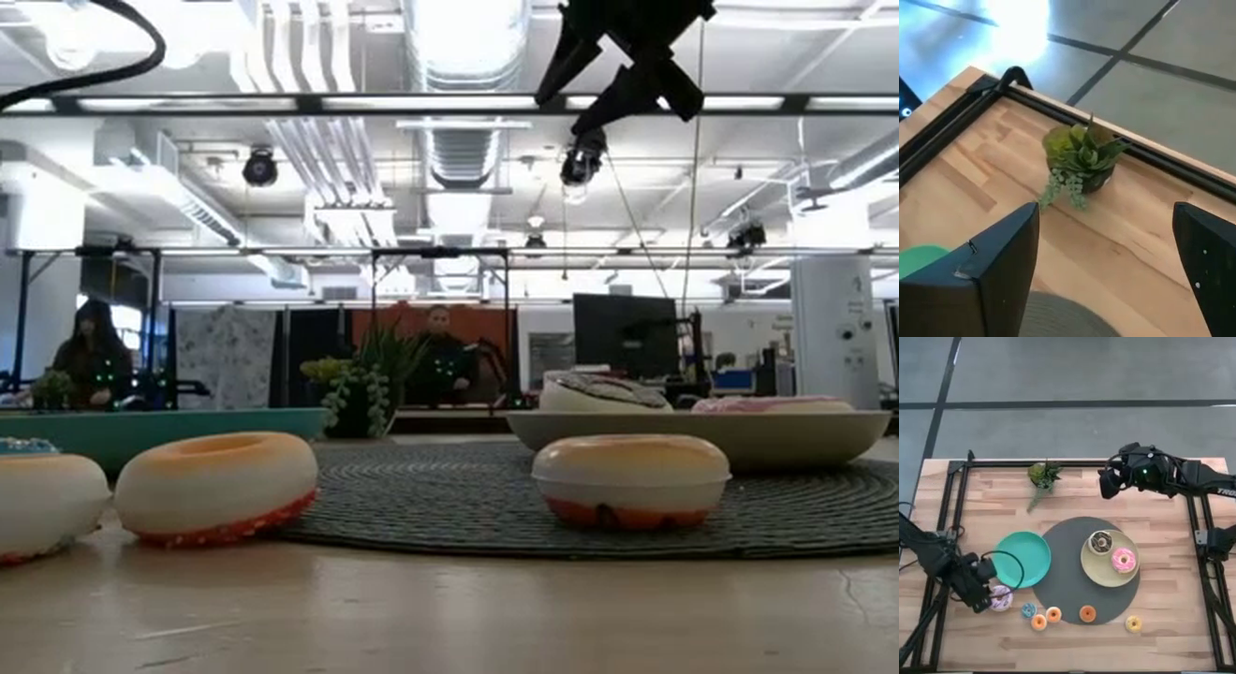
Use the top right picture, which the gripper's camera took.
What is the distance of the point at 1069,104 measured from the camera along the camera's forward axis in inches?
75.48

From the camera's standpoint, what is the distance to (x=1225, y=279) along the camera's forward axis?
0.075m

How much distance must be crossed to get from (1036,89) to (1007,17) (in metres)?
1.218

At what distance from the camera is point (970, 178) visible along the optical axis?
0.555 meters

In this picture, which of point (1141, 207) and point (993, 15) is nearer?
point (1141, 207)

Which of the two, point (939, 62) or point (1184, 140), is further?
point (939, 62)

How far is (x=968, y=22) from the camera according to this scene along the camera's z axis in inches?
119.18

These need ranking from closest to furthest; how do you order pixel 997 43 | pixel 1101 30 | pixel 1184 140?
pixel 1184 140 < pixel 1101 30 < pixel 997 43

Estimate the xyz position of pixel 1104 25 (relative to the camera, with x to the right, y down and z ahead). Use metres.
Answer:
(0.291, -1.124, 2.354)

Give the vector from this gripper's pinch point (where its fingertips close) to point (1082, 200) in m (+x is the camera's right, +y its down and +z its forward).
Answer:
(0.004, 0.026, 0.311)

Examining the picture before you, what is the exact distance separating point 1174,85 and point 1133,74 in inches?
11.35

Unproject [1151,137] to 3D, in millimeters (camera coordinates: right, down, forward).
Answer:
(445, -167, 1593)

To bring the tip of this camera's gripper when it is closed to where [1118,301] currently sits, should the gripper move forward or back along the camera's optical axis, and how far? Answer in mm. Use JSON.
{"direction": "forward", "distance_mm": 255}

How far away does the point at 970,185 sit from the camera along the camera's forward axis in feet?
1.785

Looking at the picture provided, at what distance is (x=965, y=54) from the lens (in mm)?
2651

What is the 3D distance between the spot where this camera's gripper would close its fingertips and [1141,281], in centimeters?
29.7

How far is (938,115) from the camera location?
0.655m

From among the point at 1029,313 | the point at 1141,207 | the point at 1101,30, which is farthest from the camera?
the point at 1101,30

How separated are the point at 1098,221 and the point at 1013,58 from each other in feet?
7.386

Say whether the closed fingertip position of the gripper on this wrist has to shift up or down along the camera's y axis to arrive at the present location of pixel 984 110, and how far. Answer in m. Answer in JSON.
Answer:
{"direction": "up", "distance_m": 0.143}

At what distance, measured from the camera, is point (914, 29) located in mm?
3250

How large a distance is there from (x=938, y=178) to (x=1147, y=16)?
221.9 cm

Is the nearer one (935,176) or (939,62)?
(935,176)

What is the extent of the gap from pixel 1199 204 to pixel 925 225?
434mm

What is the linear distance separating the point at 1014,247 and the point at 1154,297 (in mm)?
332

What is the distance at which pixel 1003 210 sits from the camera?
0.493m

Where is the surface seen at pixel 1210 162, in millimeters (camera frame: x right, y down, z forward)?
(678, -29, 1407)
